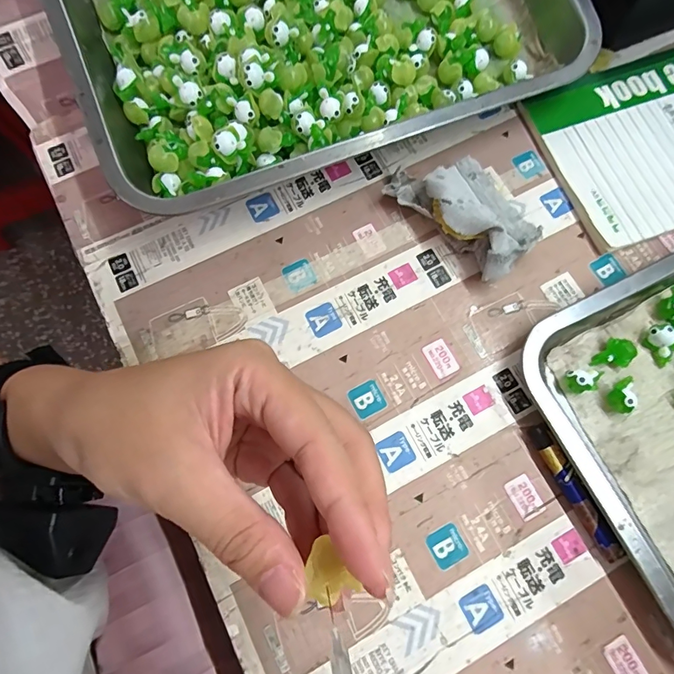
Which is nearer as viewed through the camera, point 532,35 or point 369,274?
point 369,274

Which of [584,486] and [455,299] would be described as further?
[455,299]

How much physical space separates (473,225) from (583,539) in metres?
0.199

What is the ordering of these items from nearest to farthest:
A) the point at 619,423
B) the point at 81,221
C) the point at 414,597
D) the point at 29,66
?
the point at 414,597, the point at 619,423, the point at 81,221, the point at 29,66

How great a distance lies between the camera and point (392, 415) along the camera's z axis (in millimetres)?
266

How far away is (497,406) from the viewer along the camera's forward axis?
0.269 meters

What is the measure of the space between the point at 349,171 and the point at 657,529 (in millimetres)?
301

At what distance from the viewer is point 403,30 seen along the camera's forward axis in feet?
1.061

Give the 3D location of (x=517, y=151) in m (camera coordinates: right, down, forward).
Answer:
(0.137, -0.141, 0.323)

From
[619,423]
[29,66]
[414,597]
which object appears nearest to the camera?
[414,597]

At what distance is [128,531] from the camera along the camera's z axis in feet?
0.924

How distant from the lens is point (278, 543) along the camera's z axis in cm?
13.5

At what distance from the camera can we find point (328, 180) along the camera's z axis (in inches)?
12.26

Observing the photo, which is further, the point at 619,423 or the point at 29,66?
the point at 29,66

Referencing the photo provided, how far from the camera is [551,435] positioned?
0.828ft

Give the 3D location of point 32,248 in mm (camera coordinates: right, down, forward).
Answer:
(-924, -267, 1291)

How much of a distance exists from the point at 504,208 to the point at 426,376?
0.425 feet

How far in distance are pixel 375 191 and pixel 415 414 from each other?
0.163 m

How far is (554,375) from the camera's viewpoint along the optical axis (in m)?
0.274

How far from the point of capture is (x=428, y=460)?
259 mm

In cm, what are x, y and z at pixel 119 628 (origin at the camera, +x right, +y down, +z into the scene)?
(-12.8, 17.1, 25.0)

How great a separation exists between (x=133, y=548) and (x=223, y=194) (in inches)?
9.18

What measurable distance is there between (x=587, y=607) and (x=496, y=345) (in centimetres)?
15.6
